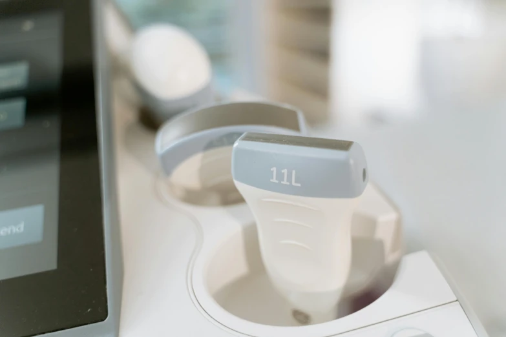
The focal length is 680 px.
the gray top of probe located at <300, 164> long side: 5.1 cm
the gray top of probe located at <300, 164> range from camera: 25.1 cm
